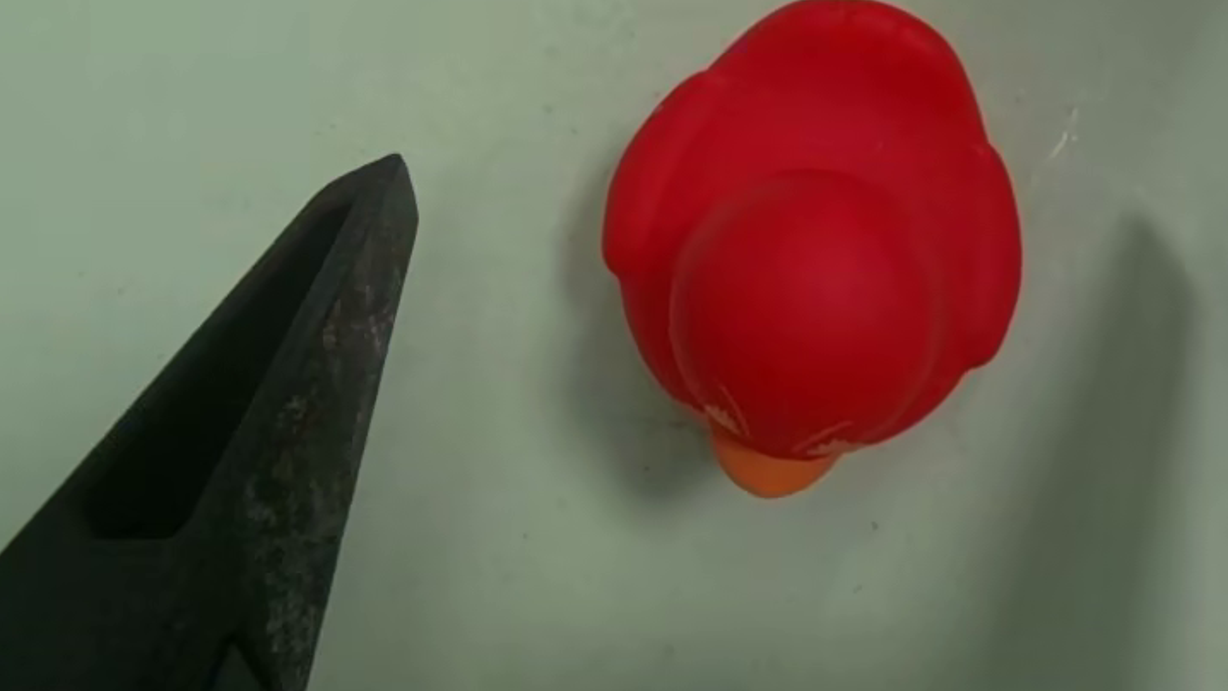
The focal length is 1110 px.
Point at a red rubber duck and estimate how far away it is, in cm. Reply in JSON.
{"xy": [811, 219], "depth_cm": 9.9}
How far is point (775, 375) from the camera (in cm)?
9.7
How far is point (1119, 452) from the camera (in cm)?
13.5
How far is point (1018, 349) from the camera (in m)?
0.136
